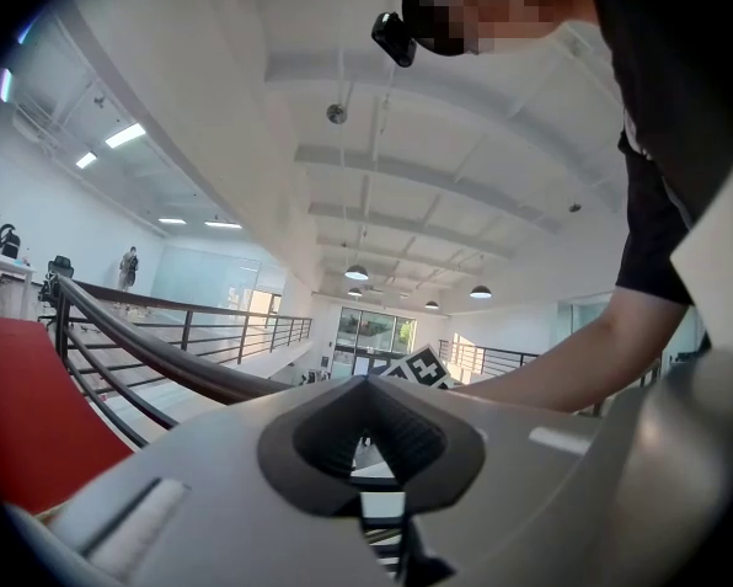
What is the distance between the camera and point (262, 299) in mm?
4876

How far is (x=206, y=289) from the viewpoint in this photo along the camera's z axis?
4491mm

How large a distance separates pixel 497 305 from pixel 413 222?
3.235 metres

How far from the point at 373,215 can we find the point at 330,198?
1.021 m

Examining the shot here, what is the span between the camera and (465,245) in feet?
13.337

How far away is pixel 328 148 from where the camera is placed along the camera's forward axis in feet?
8.076

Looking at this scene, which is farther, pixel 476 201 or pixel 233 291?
pixel 233 291

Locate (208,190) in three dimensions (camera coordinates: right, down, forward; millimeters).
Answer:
(-1529, -993, 1346)

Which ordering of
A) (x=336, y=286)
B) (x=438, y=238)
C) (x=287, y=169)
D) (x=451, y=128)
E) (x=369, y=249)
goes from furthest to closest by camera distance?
(x=336, y=286) → (x=369, y=249) → (x=438, y=238) → (x=287, y=169) → (x=451, y=128)

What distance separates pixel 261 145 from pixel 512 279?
5.743 meters

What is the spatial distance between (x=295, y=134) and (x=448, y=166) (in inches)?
93.64

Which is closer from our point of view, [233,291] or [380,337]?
[233,291]

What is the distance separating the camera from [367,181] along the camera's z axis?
3.088 m

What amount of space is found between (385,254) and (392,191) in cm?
225.8

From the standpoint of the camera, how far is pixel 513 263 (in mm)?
4060

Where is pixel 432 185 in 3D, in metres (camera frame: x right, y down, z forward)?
(1.053, -1.735, 2.643)

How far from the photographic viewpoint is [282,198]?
9.190 ft

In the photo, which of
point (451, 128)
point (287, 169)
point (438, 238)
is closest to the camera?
point (451, 128)

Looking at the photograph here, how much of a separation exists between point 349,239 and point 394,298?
2608 mm

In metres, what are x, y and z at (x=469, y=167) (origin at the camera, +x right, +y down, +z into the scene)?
(1.567, -1.916, 2.312)

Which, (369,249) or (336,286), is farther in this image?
(336,286)

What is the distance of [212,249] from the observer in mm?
4755

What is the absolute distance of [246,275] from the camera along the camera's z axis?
4.728 m
